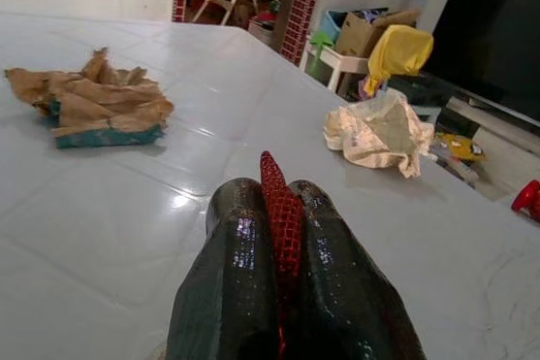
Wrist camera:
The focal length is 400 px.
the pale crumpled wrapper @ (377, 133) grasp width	11.7 centimetres
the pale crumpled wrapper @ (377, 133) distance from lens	44.1 centimetres
